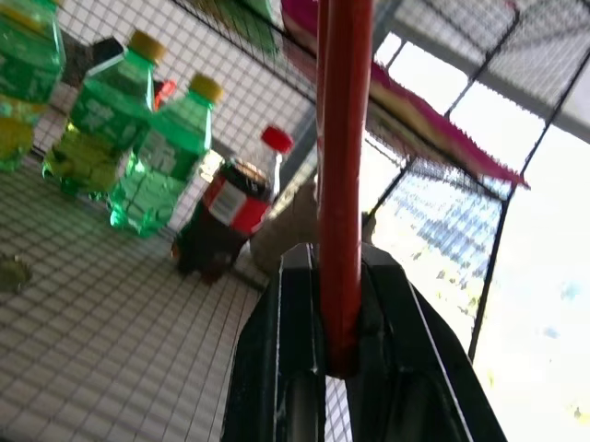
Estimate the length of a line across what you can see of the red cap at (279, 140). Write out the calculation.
Physical span ≈ 2.8 cm
Edge pixels: (264, 131), (291, 148)
Apparent span = √((291 − 264)² + (148 − 131)²) = 32 px
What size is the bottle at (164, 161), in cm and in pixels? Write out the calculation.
Physical span ≈ 14.9 cm
Edge pixels: (129, 225), (211, 78)
Apparent span = √((211 − 129)² + (225 − 78)²) = 168 px
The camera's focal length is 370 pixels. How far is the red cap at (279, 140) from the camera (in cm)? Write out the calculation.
Distance = focal length × physical span ÷ apparent span = 370 × 2.8 ÷ 32 = 32.4 cm
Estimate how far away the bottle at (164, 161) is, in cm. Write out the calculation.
Distance = focal length × physical span ÷ apparent span = 370 × 14.9 ÷ 168 = 32.8 cm
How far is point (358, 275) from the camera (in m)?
0.066
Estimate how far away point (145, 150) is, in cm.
30.9
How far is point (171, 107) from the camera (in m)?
0.313
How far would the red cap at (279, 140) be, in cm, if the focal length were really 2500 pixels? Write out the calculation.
Distance = focal length × physical span ÷ apparent span = 2500 × 2.8 ÷ 32 = 218.8 cm
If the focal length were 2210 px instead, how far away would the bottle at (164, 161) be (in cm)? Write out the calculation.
Distance = focal length × physical span ÷ apparent span = 2210 × 14.9 ÷ 168 = 196.0 cm
